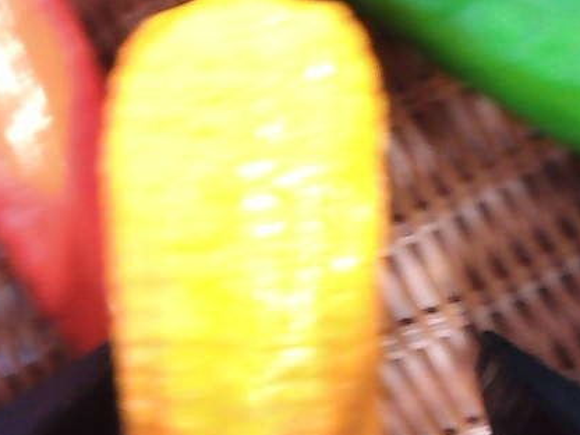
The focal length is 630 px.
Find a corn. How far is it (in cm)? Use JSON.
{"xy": [243, 156], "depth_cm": 9.5}
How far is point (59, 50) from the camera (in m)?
0.115
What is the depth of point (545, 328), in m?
0.136
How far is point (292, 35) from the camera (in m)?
0.098
